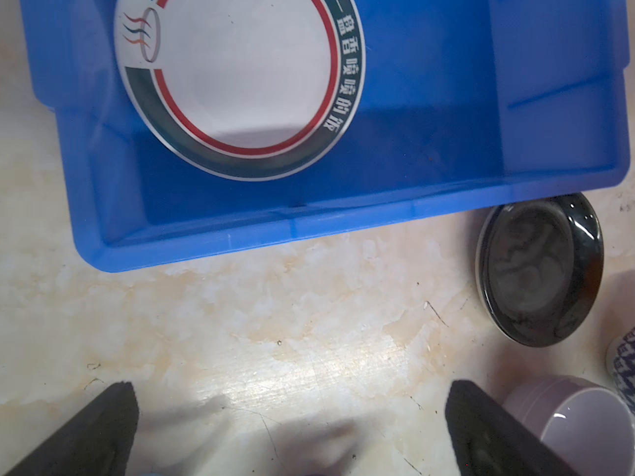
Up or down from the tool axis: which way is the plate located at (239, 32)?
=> up
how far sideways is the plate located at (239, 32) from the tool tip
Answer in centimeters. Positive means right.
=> -3.4
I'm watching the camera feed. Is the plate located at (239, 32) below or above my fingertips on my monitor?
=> above
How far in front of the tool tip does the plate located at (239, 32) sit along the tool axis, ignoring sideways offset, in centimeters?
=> 23.3
